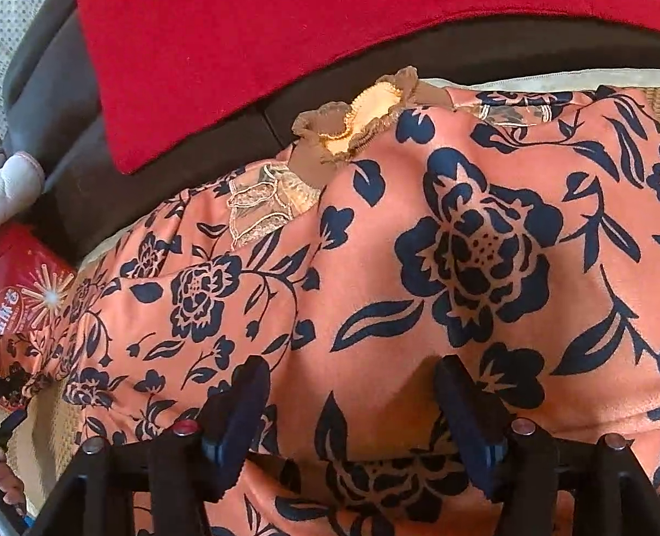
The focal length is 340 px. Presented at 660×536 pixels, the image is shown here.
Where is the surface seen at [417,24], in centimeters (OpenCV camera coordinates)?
(7.1, -20.8, 22.1)

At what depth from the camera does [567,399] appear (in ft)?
0.277

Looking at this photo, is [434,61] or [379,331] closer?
[379,331]

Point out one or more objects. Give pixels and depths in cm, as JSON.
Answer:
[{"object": "floral garment", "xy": [479, 270], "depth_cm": 11.7}]

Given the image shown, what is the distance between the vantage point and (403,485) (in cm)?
10.0

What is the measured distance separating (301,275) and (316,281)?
0.110 ft

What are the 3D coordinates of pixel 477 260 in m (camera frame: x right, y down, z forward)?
(0.056, -0.003, 0.118)

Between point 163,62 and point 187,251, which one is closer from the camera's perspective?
point 187,251

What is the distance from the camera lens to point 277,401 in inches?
5.08

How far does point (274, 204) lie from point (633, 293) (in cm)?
20.3

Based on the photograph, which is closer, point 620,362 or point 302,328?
point 620,362

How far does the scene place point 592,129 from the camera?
12.1 centimetres

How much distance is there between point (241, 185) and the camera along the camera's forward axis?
0.796 ft

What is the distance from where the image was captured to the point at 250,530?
10.9 cm

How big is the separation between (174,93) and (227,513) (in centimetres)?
37.0

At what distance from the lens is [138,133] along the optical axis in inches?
12.77

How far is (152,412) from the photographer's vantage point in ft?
0.545

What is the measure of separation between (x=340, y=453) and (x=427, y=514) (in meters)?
0.041
